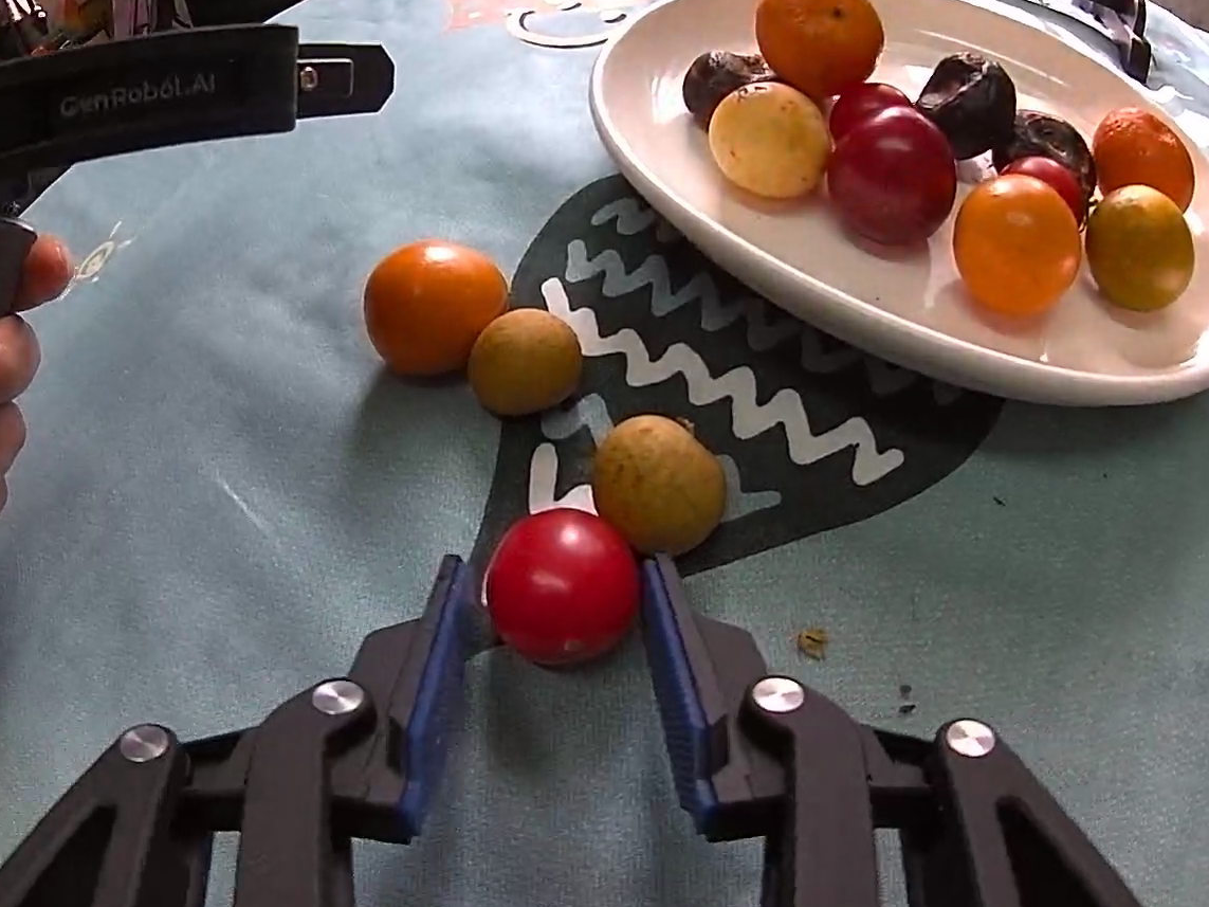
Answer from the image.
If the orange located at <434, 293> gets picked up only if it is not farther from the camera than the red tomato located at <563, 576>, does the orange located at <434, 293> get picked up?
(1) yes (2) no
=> (2) no
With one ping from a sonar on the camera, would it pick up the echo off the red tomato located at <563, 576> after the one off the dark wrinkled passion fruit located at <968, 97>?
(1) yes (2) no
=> (2) no
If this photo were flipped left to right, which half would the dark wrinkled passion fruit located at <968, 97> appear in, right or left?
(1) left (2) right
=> (1) left
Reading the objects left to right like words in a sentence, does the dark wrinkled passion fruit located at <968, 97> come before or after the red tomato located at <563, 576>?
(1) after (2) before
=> (1) after
